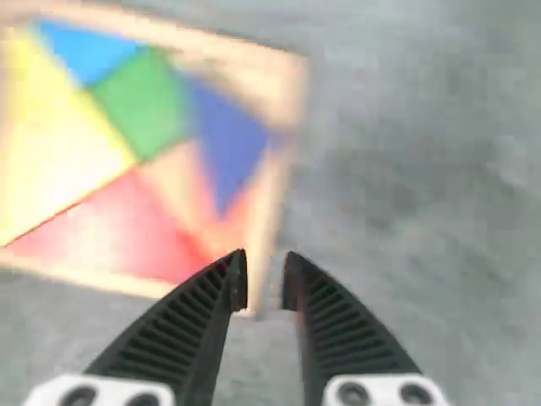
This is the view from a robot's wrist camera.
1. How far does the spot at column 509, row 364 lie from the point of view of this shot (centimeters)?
~19.9cm.
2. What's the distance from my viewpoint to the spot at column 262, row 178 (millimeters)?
~166mm.
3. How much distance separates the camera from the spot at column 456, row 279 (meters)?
~0.188m.
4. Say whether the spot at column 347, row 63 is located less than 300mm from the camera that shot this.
Yes.
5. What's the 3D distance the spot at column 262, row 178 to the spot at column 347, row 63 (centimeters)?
~6.2cm.
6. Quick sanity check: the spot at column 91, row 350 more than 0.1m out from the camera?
Yes.
